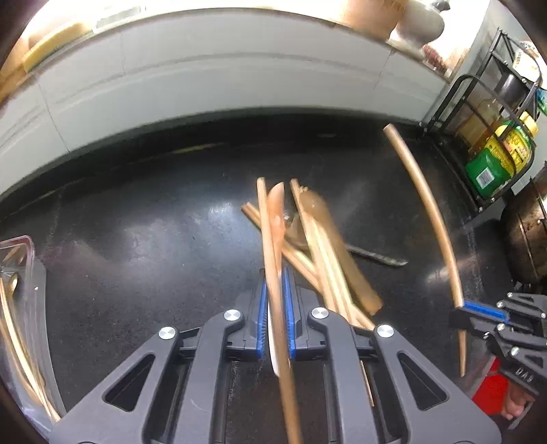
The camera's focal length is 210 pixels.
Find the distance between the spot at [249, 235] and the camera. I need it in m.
0.196 meters

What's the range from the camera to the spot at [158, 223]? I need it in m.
0.185 meters

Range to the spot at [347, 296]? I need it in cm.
17.0 centimeters

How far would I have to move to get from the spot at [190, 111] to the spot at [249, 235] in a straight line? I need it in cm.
16.1 centimeters

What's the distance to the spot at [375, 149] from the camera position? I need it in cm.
30.7 centimeters

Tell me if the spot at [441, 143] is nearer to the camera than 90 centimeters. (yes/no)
yes

